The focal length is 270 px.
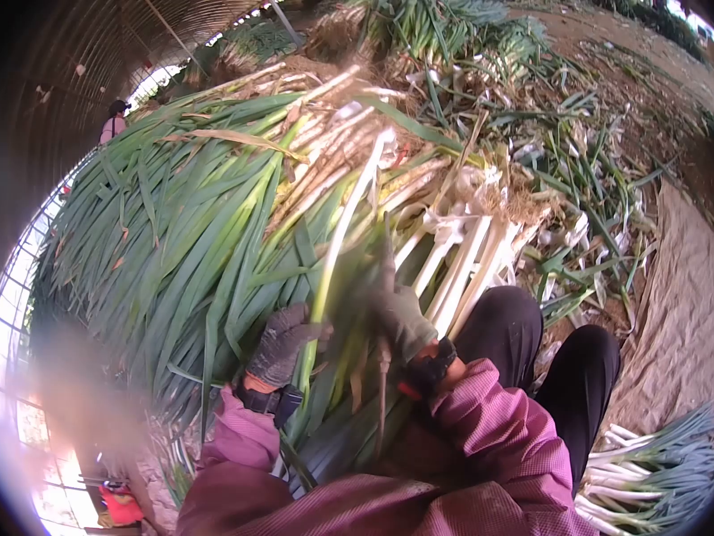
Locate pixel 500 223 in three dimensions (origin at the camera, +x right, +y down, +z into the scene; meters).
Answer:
(0.259, -0.079, 0.443)

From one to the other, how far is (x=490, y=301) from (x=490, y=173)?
27.5 centimetres

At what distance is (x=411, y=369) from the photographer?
334mm

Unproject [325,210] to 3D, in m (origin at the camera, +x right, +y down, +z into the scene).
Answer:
(-0.058, -0.104, 0.489)

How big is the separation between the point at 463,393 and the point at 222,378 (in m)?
0.395

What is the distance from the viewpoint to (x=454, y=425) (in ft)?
0.963

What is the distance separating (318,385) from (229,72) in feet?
14.243

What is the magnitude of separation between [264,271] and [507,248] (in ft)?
1.417

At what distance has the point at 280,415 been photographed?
0.363 metres

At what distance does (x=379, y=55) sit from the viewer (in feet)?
3.699

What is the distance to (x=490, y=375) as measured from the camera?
27.9 cm

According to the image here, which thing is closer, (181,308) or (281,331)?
(281,331)

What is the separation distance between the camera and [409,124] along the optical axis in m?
0.555

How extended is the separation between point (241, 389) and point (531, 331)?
43.9cm

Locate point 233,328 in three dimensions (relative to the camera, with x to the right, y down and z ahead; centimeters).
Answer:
(-21.0, 10.4, 42.3)

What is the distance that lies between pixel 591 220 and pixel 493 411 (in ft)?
2.667

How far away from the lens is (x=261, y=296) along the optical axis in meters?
0.454

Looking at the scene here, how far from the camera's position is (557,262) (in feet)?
2.191

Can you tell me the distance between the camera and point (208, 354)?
40.2 cm
